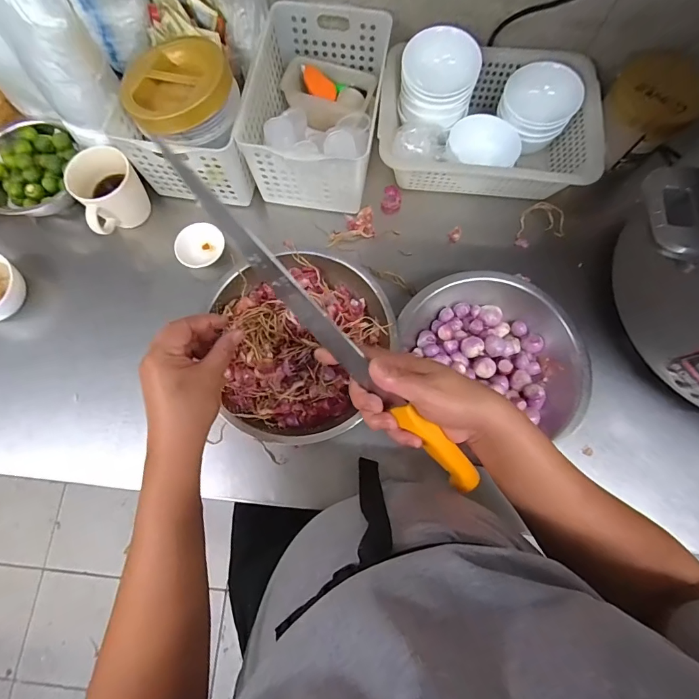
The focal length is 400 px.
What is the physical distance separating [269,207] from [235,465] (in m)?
0.420

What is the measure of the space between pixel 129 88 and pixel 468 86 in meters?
0.474

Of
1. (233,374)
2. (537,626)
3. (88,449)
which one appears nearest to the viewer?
(537,626)

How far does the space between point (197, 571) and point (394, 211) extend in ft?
1.828

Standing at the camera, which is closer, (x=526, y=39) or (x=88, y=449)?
(x=88, y=449)

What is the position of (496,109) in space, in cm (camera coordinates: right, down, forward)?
(24.1, -39.6, 65.3)

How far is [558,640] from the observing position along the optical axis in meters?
0.216

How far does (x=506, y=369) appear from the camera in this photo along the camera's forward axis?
1.757 feet

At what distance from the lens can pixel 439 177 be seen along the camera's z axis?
607 mm

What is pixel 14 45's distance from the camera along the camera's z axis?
17.75 inches

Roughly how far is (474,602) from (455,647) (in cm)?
3.6

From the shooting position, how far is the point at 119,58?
1.950 ft

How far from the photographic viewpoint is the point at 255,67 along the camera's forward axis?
554 millimetres

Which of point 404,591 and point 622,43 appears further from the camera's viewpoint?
point 622,43

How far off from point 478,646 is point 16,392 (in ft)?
2.182

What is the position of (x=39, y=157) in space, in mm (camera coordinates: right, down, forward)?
(-488, -303, 612)

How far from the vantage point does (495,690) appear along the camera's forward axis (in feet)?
0.648

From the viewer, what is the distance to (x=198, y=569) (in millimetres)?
356

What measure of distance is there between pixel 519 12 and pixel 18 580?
78.10 inches

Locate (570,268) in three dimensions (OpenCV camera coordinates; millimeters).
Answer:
(344, -128, 628)

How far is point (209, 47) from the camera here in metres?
0.535

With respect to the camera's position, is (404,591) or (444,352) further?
(444,352)

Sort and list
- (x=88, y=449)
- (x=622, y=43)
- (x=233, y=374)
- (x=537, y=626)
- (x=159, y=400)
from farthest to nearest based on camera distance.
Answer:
(x=622, y=43)
(x=88, y=449)
(x=233, y=374)
(x=159, y=400)
(x=537, y=626)
